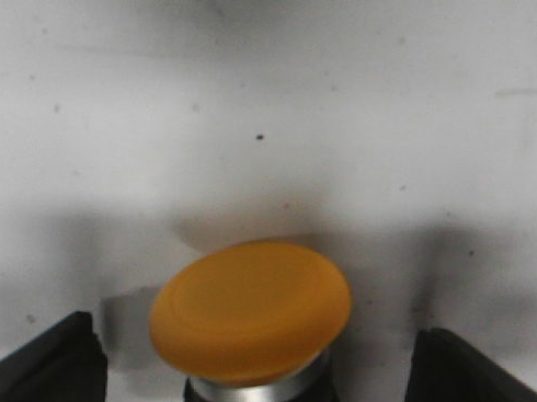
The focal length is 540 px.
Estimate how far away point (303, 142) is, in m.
0.108
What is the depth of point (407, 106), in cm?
10.6
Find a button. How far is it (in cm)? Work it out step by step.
Position in the image: (248, 314)
Edges: (160, 355), (340, 272)
Span in the image = √((340 − 160)² + (355 − 272)²) = 198 px
Physical span ≈ 3.6 cm
Distance from the camera = focal length × physical span ÷ span in the image = 540 × 3.6 ÷ 198 = 9.8 cm
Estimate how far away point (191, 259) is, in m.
0.116
